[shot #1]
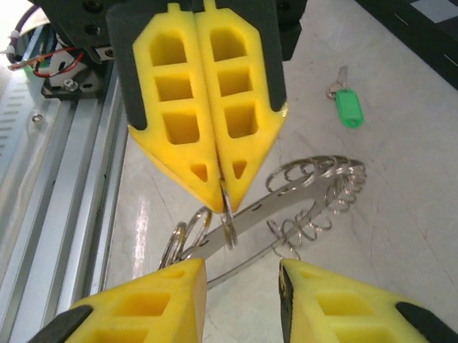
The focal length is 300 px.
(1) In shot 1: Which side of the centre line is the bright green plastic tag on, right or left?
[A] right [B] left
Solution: A
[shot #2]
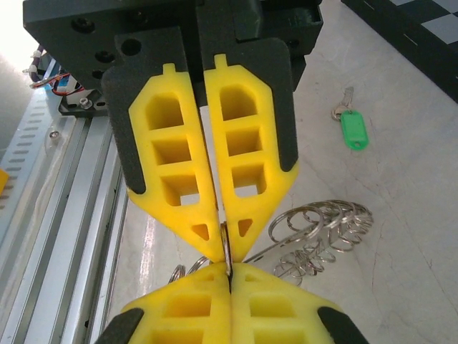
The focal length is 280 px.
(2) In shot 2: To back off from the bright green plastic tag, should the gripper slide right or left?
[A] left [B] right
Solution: A
